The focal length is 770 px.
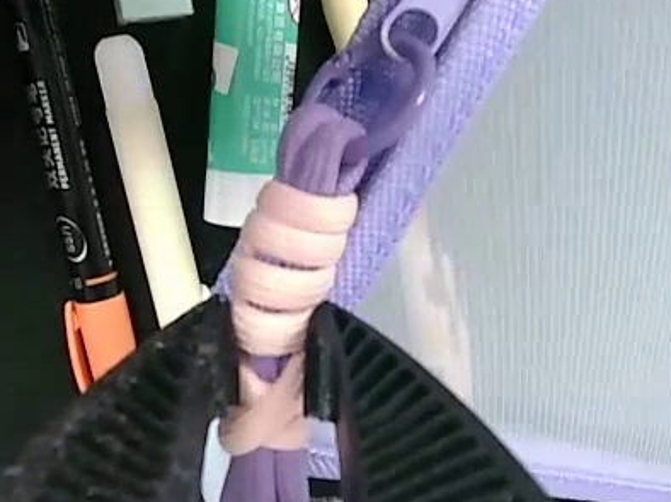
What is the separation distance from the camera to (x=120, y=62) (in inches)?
7.08

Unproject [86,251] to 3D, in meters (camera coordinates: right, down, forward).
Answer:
(-0.060, 0.000, 0.185)

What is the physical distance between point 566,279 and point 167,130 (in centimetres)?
13.1

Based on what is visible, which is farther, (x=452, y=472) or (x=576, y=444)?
(x=576, y=444)

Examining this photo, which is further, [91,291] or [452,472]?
[91,291]

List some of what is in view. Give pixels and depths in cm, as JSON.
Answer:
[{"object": "pouch", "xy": [622, 191], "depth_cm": 24.2}]

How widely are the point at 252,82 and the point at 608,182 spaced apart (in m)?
0.121

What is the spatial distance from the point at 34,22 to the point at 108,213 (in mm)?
46

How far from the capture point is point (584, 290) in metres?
0.244

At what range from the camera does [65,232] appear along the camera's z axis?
18.3 centimetres

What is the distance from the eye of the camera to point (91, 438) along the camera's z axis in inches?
4.06

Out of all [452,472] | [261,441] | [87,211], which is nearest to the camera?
[452,472]

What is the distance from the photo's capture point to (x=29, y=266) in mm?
183

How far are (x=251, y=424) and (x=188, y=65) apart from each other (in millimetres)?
96

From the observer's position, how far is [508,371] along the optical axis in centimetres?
24.0

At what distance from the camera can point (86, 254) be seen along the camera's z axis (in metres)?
0.185

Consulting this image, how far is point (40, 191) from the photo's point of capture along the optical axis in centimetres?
18.1

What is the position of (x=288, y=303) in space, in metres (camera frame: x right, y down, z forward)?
(-0.008, 0.009, 0.131)
